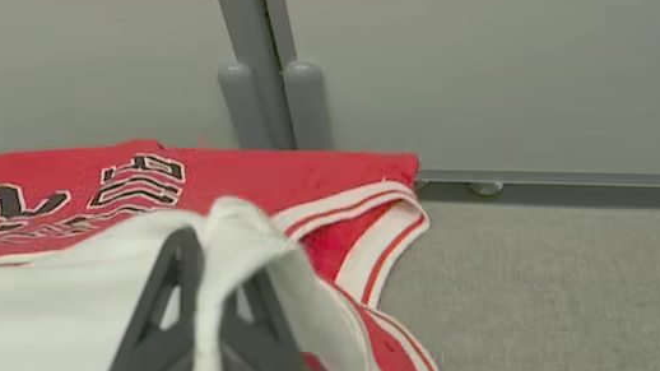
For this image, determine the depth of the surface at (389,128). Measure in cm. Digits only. 65.9
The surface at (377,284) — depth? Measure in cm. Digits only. 31.3
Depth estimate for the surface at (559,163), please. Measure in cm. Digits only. 66.1
